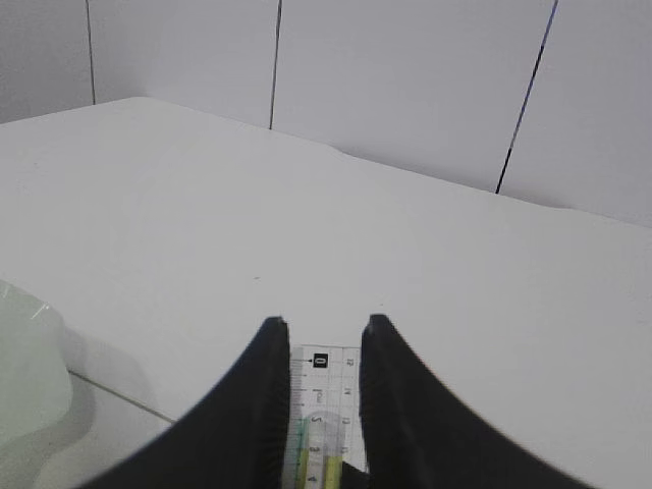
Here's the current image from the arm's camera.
- Gripper-frame vertical error to the ruler in centimetres? Answer in a sentence.
- Nudge it 6.7 cm down.
- Suppose you drive the end effector forward by 6 cm. Would you still come up short of the ruler? Answer yes or no.
- no
